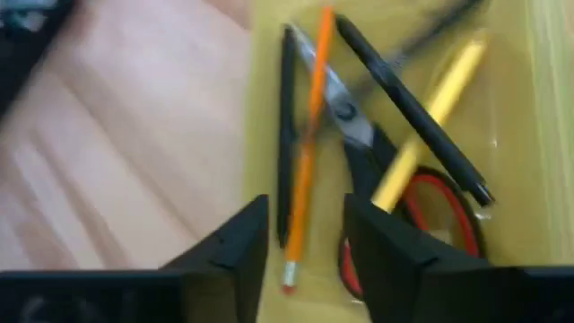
gripper tip distance to the scissors seen at column 369, row 147 - 7.8 cm
finger-to-orange pencil seen at column 303, row 176 gap - 7.8 cm
